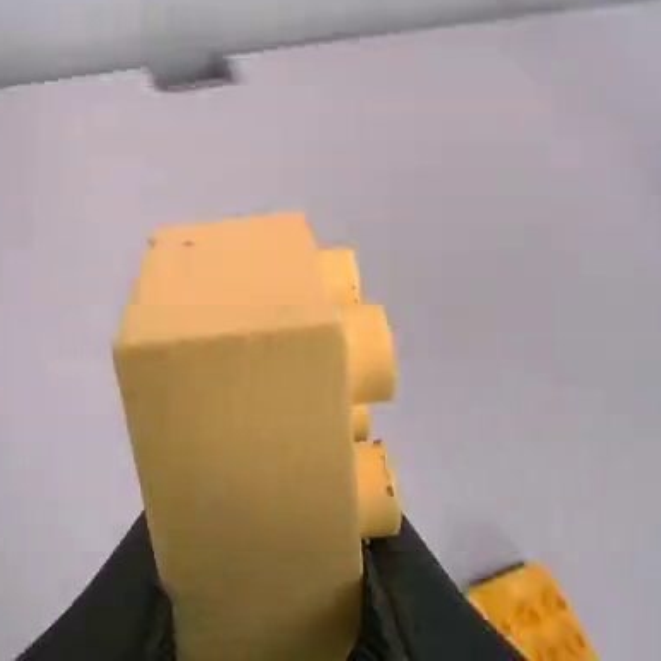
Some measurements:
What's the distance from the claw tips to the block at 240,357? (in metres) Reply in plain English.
Straight-line range from the fingertips to the block at 240,357: 0.049 metres.

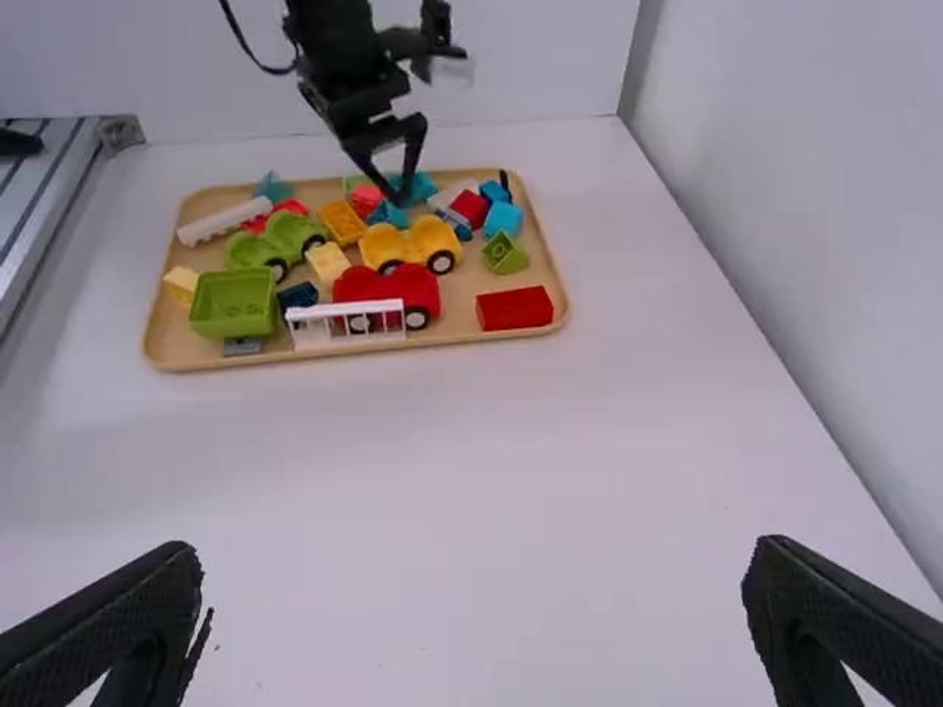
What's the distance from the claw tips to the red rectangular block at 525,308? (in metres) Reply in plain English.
Straight-line range from the fingertips to the red rectangular block at 525,308: 0.433 metres.

